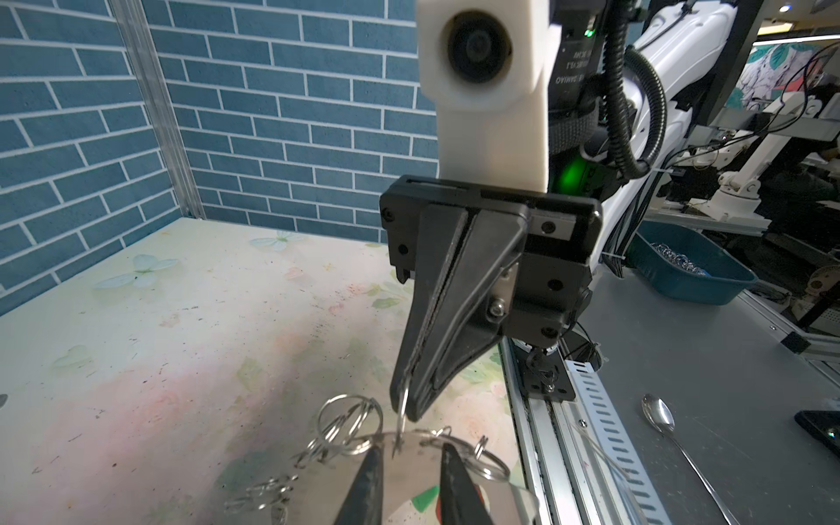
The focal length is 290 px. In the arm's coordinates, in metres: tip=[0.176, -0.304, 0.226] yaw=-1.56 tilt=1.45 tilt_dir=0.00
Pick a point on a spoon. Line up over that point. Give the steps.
Spoon: pixel (654, 407)
Where the gripper would land: below the image
Error right in the image ≈ 0.334 m
Error up in the image ≈ 0.177 m
Image right, in the arm's axes = (cos(yaw), sin(yaw)) = (cos(-1.56), sin(-1.56)) = (0.011, -1.000)
Image up, in the arm's axes = (-sin(yaw), cos(yaw)) = (1.000, 0.011)
Move = error right × image right + error up × image up = 0.334 × (0.011, -1.000) + 0.177 × (1.000, 0.011) = (0.181, -0.332) m
New position = tip + move = (0.176, -0.304) + (0.181, -0.332) = (0.357, -0.636) m
Distance to move = √(0.181² + (-0.332)²) = 0.378 m
Lined up before the move (within 0.02 m)? 0.378 ≥ 0.02, so no
